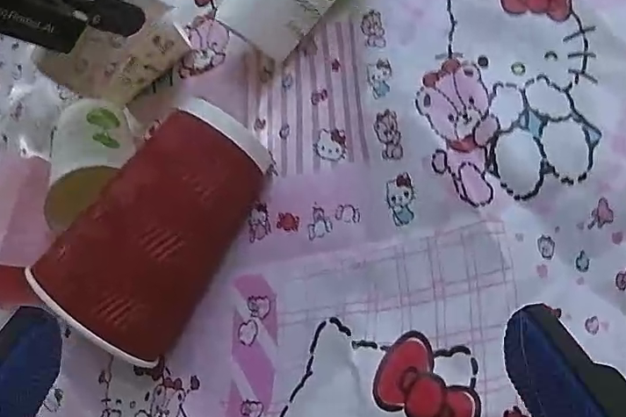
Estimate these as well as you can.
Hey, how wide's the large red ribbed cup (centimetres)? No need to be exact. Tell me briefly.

I'd estimate 7 cm.

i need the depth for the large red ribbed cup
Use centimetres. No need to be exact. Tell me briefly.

Its depth is about 25 cm.

